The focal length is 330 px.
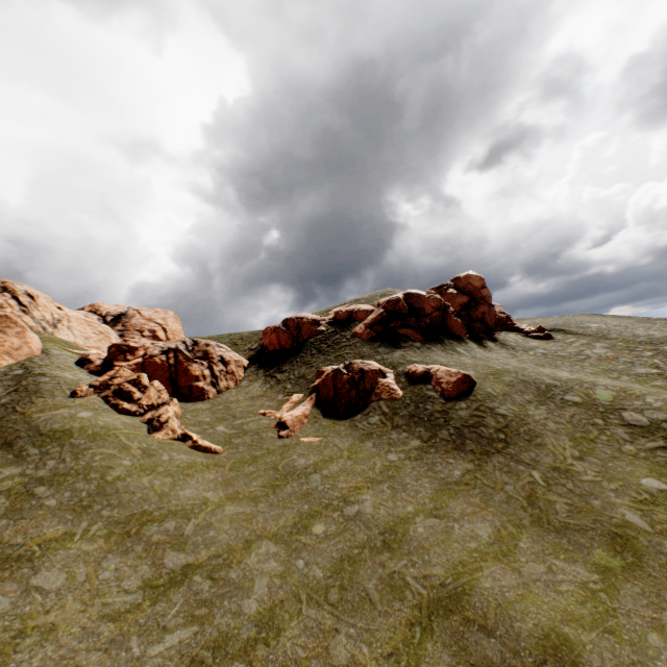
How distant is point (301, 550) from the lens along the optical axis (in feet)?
45.2

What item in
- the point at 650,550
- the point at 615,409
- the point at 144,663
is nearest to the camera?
the point at 144,663

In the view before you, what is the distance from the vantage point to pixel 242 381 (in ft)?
111

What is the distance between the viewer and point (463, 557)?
42.4 ft

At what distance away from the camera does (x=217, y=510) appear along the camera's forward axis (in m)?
15.7

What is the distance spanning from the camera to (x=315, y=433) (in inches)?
917

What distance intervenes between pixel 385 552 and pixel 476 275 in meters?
35.6

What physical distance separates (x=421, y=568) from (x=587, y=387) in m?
19.8

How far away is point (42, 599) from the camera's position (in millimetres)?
10906

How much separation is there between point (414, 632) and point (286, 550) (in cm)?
556

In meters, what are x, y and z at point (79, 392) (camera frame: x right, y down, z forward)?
(-16.98, 3.94, 22.31)

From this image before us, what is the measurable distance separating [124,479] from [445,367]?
21.5m

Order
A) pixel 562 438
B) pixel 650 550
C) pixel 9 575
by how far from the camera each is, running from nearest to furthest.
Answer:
pixel 9 575 < pixel 650 550 < pixel 562 438

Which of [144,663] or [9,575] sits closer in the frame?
[144,663]

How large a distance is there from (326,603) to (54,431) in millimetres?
16764

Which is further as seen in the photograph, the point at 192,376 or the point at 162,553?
the point at 192,376

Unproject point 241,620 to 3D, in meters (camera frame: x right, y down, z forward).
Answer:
(-3.06, 9.52, 11.06)

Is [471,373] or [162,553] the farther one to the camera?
[471,373]

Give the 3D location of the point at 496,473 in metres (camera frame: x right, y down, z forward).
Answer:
(8.53, 7.33, 17.44)

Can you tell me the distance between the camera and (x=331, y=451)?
21.0 meters

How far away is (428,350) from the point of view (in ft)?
99.4

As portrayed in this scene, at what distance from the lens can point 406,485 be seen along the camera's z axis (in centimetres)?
1738

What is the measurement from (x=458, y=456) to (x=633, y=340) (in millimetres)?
47358
